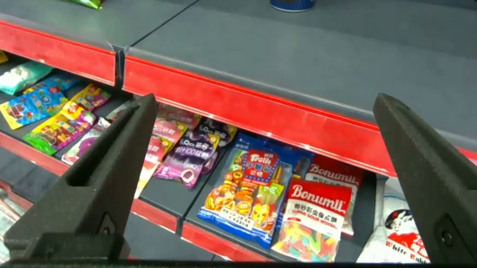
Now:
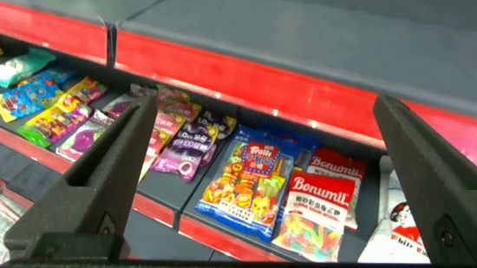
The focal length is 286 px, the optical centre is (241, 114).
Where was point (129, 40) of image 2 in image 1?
[136, 64]
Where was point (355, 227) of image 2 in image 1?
[351, 234]
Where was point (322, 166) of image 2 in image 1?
[320, 173]
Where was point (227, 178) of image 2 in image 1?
[228, 185]
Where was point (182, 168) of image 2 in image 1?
[184, 176]
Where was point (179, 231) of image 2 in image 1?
[182, 236]
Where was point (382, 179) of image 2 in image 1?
[378, 186]
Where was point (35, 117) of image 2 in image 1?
[41, 125]
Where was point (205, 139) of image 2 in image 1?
[207, 146]
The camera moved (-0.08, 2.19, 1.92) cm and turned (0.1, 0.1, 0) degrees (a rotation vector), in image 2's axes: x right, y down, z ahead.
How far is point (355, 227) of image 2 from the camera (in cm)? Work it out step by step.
Match in image 1: (351, 234)
Lens distortion: small
With the camera's turn undone = (351, 234) rotated by (-0.1, -0.1, 0) degrees = (351, 235)
Shift in y = 235 − 227 = 8 px, too small to triangulate
Depth by eye ≈ 55.7 cm
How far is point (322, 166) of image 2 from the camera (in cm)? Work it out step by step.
Match in image 1: (320, 173)
Lens distortion: small
With the camera's turn undone = (320, 173) rotated by (-0.1, -0.1, 0) degrees = (319, 173)
Shift in y = 173 − 166 = 7 px, too small to triangulate
Depth by eye ≈ 65.8 cm
